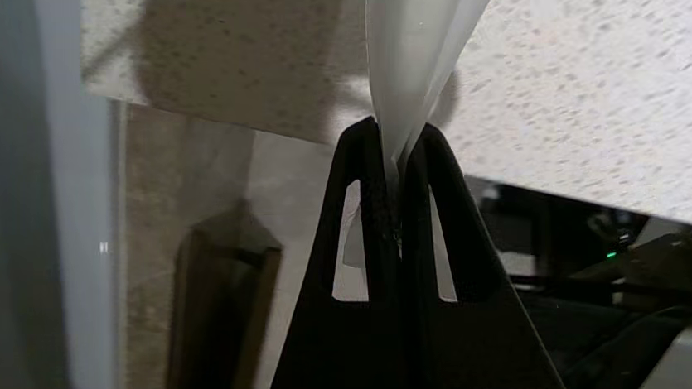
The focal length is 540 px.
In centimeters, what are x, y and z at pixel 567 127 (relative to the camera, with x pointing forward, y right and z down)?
(25.6, 10.5, -3.3)

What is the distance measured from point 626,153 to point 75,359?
66.2 centimetres

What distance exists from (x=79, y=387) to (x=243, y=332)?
0.577m

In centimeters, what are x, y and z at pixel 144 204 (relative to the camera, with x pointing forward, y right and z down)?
(61.4, -22.9, 1.0)

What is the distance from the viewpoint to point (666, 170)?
0.267 meters

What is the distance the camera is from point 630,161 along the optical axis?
265 millimetres

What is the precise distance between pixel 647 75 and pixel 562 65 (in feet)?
0.129

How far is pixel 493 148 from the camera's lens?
0.866ft

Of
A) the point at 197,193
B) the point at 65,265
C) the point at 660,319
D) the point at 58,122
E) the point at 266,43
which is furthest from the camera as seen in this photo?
the point at 197,193

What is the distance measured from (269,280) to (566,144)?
111.8 cm

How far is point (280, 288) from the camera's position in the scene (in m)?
1.397

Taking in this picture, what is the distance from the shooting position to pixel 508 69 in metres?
0.242

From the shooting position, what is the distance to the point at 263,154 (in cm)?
119.2

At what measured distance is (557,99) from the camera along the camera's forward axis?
249 millimetres

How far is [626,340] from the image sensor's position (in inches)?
16.79

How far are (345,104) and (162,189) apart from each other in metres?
0.406

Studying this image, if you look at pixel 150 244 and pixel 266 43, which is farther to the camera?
pixel 150 244

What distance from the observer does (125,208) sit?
2.025 feet

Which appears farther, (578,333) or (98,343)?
(98,343)

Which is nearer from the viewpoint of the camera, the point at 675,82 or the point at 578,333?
the point at 675,82

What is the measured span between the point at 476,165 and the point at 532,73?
0.052 metres

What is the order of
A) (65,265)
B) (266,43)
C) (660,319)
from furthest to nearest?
(65,265) → (660,319) → (266,43)

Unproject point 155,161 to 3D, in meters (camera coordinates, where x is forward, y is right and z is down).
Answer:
(0.584, -0.207, -0.037)
